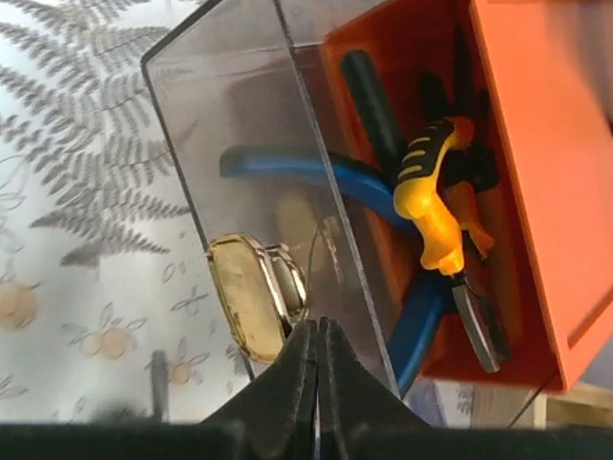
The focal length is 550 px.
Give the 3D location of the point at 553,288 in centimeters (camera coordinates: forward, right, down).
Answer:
(20.6, 9.6, 2.3)

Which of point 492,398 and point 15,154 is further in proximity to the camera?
point 492,398

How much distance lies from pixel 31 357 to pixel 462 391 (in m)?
0.305

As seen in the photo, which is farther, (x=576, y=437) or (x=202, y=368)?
(x=202, y=368)

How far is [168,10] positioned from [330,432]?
258mm

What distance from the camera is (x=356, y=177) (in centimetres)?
20.0

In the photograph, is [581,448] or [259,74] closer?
[581,448]

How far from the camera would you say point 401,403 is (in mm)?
87

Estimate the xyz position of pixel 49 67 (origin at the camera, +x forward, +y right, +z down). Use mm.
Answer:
(238, -109, -69)

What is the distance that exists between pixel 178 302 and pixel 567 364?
17.3cm

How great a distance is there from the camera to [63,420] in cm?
22.2

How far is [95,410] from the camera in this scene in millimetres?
230

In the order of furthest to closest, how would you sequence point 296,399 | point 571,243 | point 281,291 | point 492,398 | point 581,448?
1. point 492,398
2. point 571,243
3. point 281,291
4. point 296,399
5. point 581,448

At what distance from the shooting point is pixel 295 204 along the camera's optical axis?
169 mm

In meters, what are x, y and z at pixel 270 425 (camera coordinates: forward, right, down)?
(0.076, -0.005, 0.028)

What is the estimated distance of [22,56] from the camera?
23.1 cm

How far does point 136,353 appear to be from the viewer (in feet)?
0.805

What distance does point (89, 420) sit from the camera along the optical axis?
228 mm

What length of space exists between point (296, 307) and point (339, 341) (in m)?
0.028

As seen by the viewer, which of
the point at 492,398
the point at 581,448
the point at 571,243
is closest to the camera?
the point at 581,448

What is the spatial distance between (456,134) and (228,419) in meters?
0.166

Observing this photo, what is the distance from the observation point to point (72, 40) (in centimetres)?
24.6
